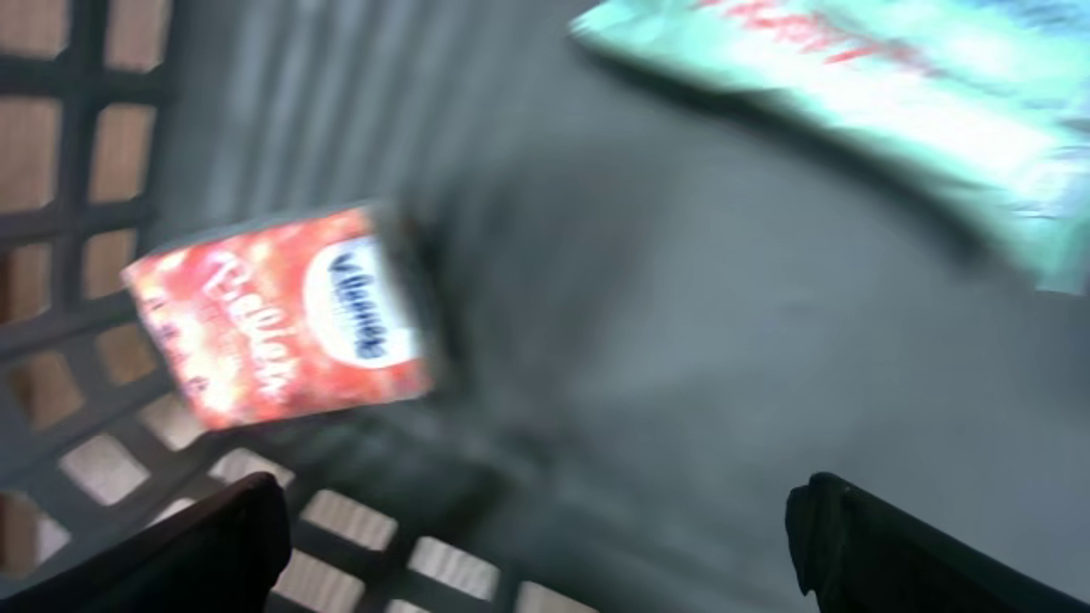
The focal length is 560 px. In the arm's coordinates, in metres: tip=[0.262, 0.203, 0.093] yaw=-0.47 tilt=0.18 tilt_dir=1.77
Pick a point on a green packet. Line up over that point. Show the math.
Green packet: pixel (985, 152)
Spot straight below the gripper: (571, 341)
Offset right in the picture ≈ 0.084 m
Offset up in the picture ≈ 0.058 m
Picture right, in the arm's axes = (cos(yaw), sin(yaw)) = (cos(-0.47), sin(-0.47)) = (0.892, -0.453)
Picture up, in the arm's axes = (-sin(yaw), cos(yaw)) = (0.453, 0.892)
Move = offset right · picture right + offset up · picture up = 0.084 · (0.892, -0.453) + 0.058 · (0.453, 0.892) = (0.101, 0.014) m
Target = tip + move = (0.262, 0.203) + (0.101, 0.014) = (0.363, 0.217) m
Length of the move = √(0.101² + 0.014²) = 0.102 m
Lined up already (within 0.02 m)? 0.102 ≥ 0.02, so no
